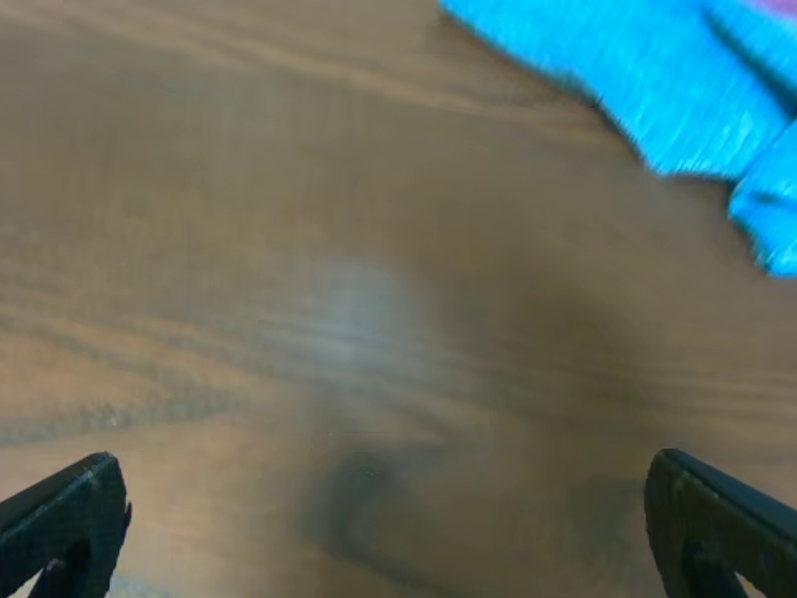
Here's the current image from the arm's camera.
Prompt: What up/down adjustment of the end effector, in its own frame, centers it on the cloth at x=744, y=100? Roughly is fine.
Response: 0.05 metres up

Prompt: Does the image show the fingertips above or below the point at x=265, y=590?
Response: Above

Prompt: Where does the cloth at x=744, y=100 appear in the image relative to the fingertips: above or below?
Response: Above

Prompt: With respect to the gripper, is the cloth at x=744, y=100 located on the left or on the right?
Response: Right

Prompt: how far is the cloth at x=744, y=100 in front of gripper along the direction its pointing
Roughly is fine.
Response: 0.22 metres

